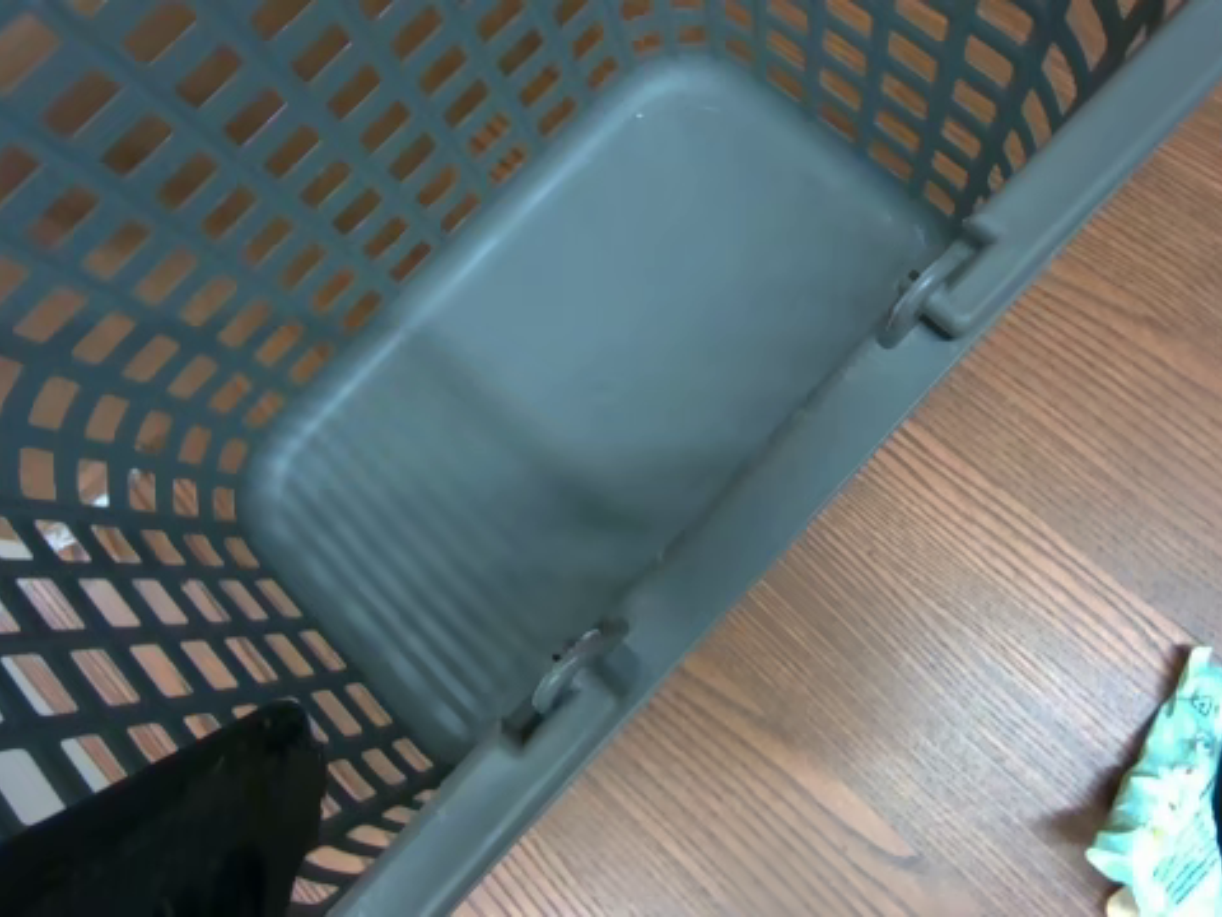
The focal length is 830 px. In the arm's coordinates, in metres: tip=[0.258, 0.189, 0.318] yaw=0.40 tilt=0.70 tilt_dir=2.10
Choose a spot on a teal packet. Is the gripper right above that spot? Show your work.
Teal packet: at (1151, 852)
Spot straight below the gripper: (794, 684)
Gap right in the image ≈ 0.151 m
Gap up in the image ≈ -0.065 m
Image right, in the arm's axes = (cos(yaw), sin(yaw)) = (cos(0.40), sin(0.40)) = (0.921, 0.389)
Image up, in the arm's axes = (-sin(yaw), cos(yaw)) = (-0.389, 0.921)
Move = gap right × image right + gap up × image up = 0.151 × (0.921, 0.389) + (-0.065) × (-0.389, 0.921) = (0.164, -0.001) m
Goal = tip + move = (0.258, 0.189) + (0.164, -0.001) = (0.422, 0.188) m
Length of the move = √(0.164² + (-0.001)²) = 0.164 m
Lined up (within 0.02 m)? 0.164 ≥ 0.02, so no
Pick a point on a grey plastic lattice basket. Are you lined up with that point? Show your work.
Grey plastic lattice basket: at (446, 301)
Spot straight below the gripper: (794, 684)
Gap right in the image ≈ -0.187 m
Gap up in the image ≈ 0.198 m
Image right, in the arm's axes = (cos(yaw), sin(yaw)) = (cos(0.40), sin(0.40)) = (0.921, 0.389)
Image up, in the arm's axes = (-sin(yaw), cos(yaw)) = (-0.389, 0.921)
Move = gap right × image right + gap up × image up = -0.187 × (0.921, 0.389) + 0.198 × (-0.389, 0.921) = (-0.249, 0.110) m
Goal = tip + move = (0.258, 0.189) + (-0.249, 0.110) = (0.009, 0.299) m
Length of the move = √((-0.249)² + 0.110²) = 0.272 m
Lined up (within 0.02 m)? 0.272 ≥ 0.02, so no
